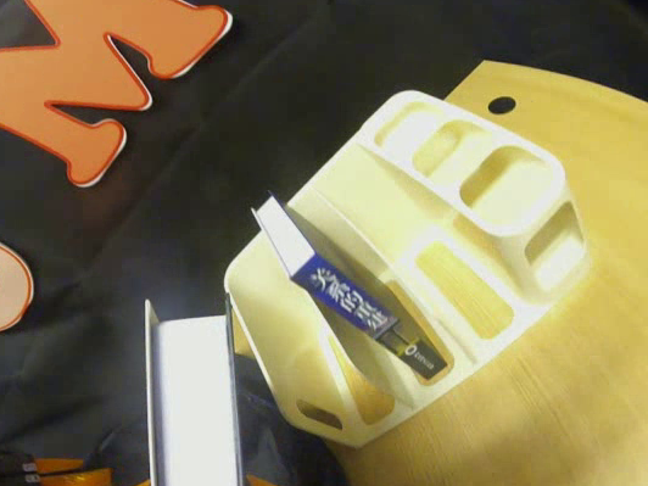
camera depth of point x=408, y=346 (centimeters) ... 35.0
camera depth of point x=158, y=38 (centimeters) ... 43.8
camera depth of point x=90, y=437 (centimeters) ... 67.5
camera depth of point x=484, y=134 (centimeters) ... 36.8
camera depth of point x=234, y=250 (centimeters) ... 67.2
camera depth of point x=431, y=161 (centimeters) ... 40.3
